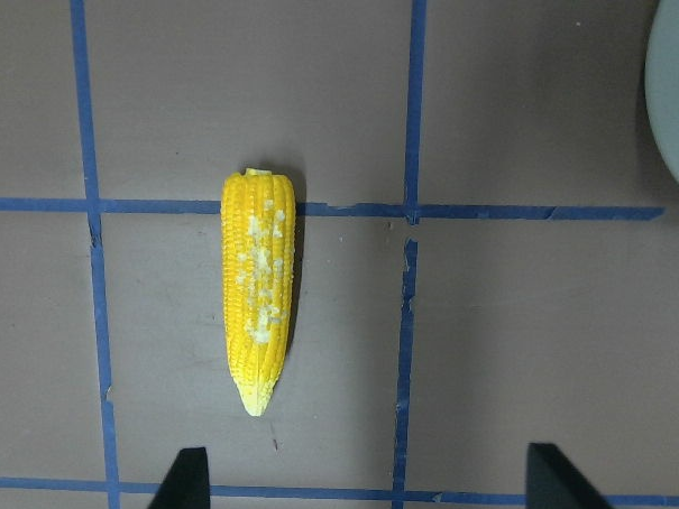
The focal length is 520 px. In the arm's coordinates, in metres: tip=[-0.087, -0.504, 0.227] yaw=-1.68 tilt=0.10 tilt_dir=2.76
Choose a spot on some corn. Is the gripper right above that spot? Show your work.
Corn: at (258, 199)
Where the gripper would land: (348, 281)
Error right in the image ≈ -0.060 m
Error up in the image ≈ 0.067 m
Image right, in the arm's axes = (cos(yaw), sin(yaw)) = (cos(-1.68), sin(-1.68)) = (-0.109, -0.994)
Image up, in the arm's axes = (-sin(yaw), cos(yaw)) = (0.994, -0.109)
Move = error right × image right + error up × image up = -0.060 × (-0.109, -0.994) + 0.067 × (0.994, -0.109) = (0.073, 0.052) m
Goal = tip + move = (-0.087, -0.504) + (0.073, 0.052) = (-0.014, -0.452) m
Length of the move = √(0.073² + 0.052²) = 0.090 m
Lined up (within 0.02 m)? 0.090 ≥ 0.02, so no
